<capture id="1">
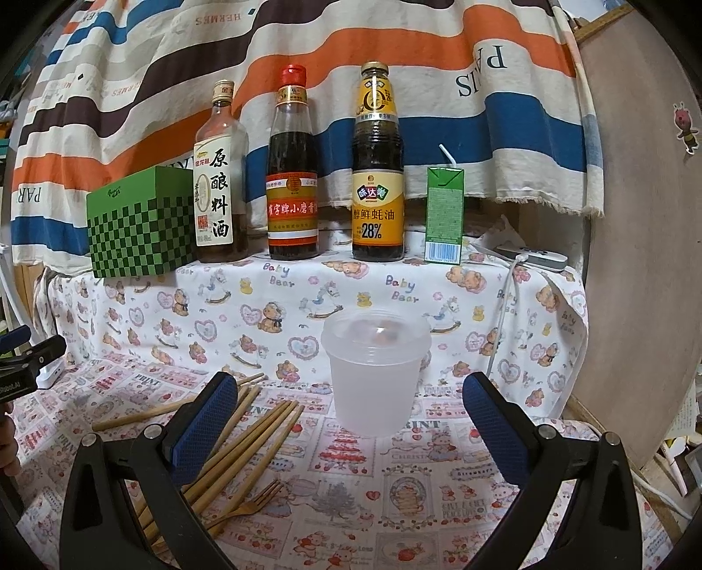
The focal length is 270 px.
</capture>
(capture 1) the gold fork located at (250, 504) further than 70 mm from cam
yes
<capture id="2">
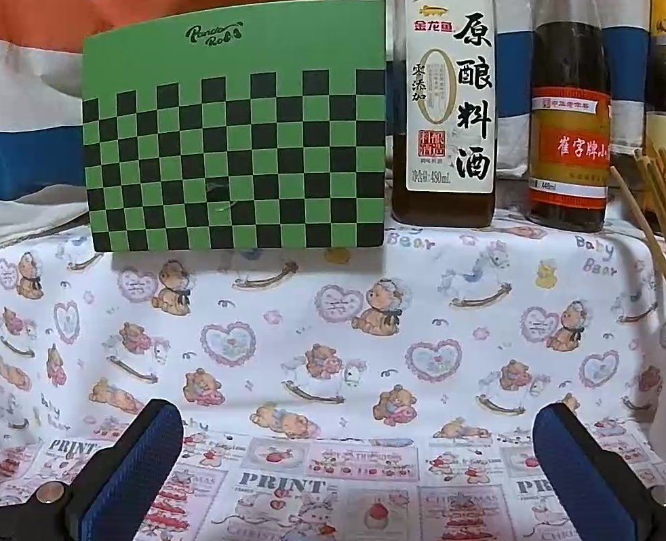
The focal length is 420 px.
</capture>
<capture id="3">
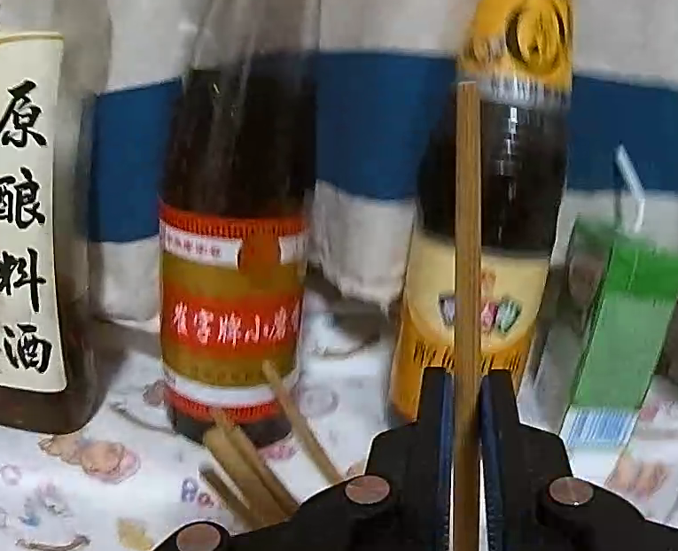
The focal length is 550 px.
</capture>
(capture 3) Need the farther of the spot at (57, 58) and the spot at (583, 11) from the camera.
the spot at (583, 11)
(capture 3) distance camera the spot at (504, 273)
about 205 mm
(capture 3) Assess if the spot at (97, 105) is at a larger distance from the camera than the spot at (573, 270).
no
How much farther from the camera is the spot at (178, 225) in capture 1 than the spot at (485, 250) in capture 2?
51 mm
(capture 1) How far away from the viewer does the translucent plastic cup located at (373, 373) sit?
about 201 mm
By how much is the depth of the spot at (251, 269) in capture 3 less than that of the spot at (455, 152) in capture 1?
95 mm
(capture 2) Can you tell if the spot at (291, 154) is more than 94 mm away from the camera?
yes
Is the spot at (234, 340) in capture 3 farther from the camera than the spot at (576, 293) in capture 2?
no
